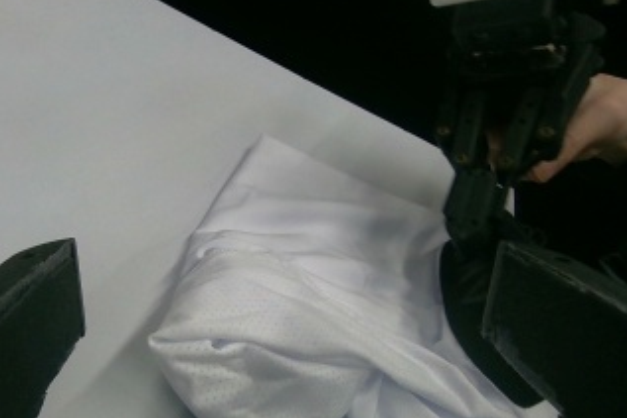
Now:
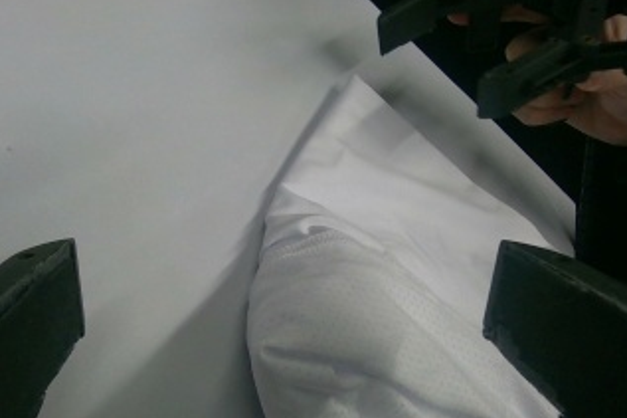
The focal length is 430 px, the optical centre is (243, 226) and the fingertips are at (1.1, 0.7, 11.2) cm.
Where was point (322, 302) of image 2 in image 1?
[203, 300]
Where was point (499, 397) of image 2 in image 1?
[370, 337]
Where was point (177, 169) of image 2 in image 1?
[109, 237]
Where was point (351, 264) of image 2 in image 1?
[231, 269]
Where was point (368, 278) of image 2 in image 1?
[243, 276]
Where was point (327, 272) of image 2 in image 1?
[209, 279]
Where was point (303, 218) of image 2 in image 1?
[201, 247]
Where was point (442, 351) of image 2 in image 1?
[311, 317]
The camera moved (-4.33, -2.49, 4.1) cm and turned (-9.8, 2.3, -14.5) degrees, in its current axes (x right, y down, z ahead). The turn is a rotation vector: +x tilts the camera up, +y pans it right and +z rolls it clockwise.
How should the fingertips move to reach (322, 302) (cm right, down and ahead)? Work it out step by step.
Same point in image 1: (203, 300)
Lens distortion: small
With the camera's turn undone = (203, 300) rotated by (9.8, -2.3, 14.5) degrees = (178, 212)
Disparity in x = 178 - 322 = -144 px
Pixels from centre = 178 - 243 = -65 px
Depth = (focal length * move right - pixels from centre * move ahead) / disparity = (430 * (-4.33) - (-65) * 4.1) / (-144) = (-1861.9 - (-266.5)) / (-144) = -1595.4 / (-144) = 11.1 cm
Right of the camera = (x - centre x) * depth / focal length = (322 - 243) * 11.1 / 430 = 2.0 cm
Down from the camera = (y - centre y) * depth / focal length = (302 - 226) * 11.1 / 430 = 2.0 cm
Offset = (right, down, depth) - fingertips = (2.0, 2.0, 11.1) - (1.1, 0.7, 11.2) = (0.9, 1.3, -0.1) cm
Would closing now pinch that exact spot? maybe
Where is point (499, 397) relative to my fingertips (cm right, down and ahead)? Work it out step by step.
Same point in image 1: (370, 337)
Lens distortion: small
With the camera's turn undone = (370, 337) rotated by (9.8, -2.3, 14.5) degrees = (326, 286)
Disparity in x = 326 - 499 = -173 px
Pixels from centre = 326 - 243 = 83 px
Depth = (focal length * move right - pixels from centre * move ahead) / disparity = (430 * (-4.33) - 83 * 4.1) / (-173) = (-1861.9 - 340.3) / (-173) = -2202.2 / (-173) = 12.7 cm
Right of the camera = (x - centre x) * depth / focal length = (499 - 243) * 12.7 / 430 = 7.6 cm
Down from the camera = (y - centre y) * depth / focal length = (397 - 226) * 12.7 / 430 = 5.1 cm
Offset = (right, down, depth) - fingertips = (7.6, 5.1, 12.7) - (1.1, 0.7, 11.2) = (6.5, 4.4, 1.5) cm
Would closing now pinch that exact spot? no
